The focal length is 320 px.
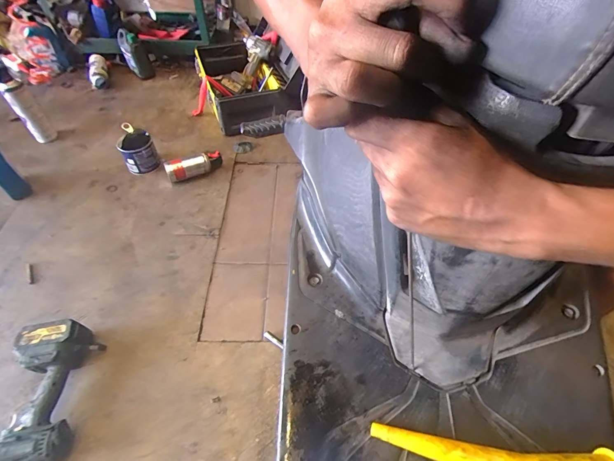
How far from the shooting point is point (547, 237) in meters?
0.185

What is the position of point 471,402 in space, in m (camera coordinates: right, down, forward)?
(0.196, 0.205, 0.377)

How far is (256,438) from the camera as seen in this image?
599 millimetres

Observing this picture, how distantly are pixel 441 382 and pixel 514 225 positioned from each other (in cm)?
27.9

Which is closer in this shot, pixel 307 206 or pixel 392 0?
pixel 392 0

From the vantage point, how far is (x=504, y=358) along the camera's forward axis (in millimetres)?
400

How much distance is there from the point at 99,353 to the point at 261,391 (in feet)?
1.228

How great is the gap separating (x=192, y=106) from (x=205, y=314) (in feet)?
3.142

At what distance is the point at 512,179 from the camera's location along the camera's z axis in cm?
18.3

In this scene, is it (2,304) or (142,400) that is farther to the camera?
(2,304)

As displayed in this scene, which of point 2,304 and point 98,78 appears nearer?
point 2,304

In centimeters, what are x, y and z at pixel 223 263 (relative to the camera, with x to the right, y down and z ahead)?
(-22.0, 8.7, 83.4)

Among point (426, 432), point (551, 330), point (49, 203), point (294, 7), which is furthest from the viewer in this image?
point (49, 203)

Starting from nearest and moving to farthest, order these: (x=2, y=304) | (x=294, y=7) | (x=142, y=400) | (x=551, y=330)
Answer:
(x=294, y=7)
(x=551, y=330)
(x=142, y=400)
(x=2, y=304)

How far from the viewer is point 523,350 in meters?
0.404

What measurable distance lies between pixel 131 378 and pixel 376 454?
557 millimetres

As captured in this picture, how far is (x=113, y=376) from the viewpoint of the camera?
68.1cm

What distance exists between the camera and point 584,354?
1.321 ft

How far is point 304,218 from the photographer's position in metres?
0.485

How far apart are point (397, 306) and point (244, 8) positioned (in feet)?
5.597

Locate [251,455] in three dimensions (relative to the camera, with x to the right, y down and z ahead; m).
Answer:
(-0.103, 0.415, 0.584)

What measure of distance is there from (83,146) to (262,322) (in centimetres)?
110.5

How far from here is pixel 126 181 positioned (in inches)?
43.15
